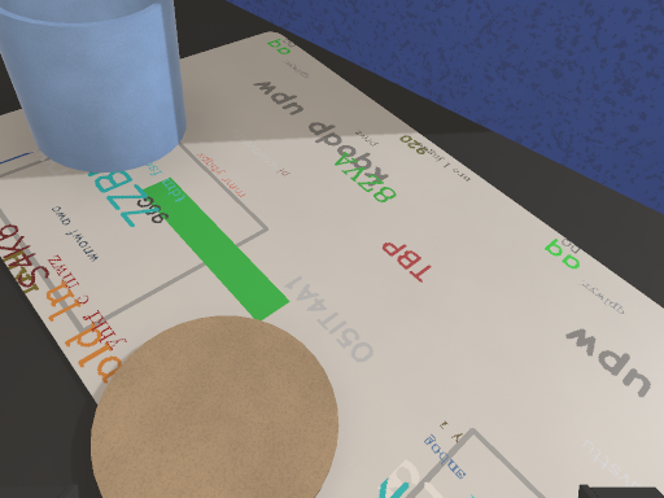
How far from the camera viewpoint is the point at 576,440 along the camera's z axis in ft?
0.701

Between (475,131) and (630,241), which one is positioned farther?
(475,131)

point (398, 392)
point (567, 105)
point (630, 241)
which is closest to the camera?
point (398, 392)

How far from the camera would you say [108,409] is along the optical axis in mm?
194

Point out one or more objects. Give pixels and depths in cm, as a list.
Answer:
- coaster (215,415): 19.7 cm
- mug (96,79): 23.6 cm

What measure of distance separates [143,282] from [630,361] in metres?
0.229

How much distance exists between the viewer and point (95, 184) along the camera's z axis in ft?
0.887

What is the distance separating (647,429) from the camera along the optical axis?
0.724ft

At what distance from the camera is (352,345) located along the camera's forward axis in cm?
22.9

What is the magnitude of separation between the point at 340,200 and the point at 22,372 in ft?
0.553

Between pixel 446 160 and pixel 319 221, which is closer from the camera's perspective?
pixel 319 221

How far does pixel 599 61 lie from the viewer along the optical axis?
51.9cm

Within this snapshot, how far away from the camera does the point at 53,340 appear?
21.5 cm

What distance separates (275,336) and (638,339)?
0.574 ft

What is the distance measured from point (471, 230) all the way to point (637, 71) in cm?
35.2

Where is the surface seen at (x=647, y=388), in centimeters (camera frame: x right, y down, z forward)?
(14.2, 6.3, 23.4)

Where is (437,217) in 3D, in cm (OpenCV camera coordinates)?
(5.9, -1.8, 28.7)

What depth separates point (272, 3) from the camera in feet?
2.332
